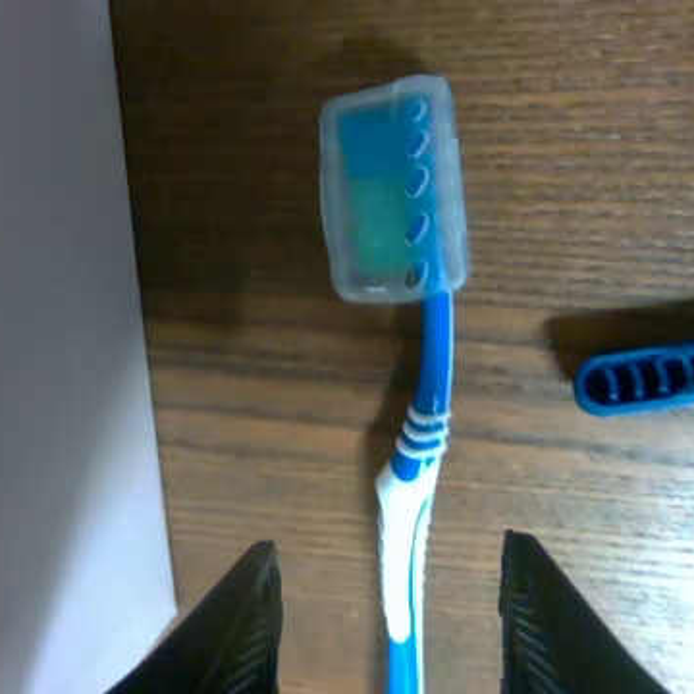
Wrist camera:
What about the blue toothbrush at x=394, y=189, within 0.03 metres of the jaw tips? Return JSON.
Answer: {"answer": false}
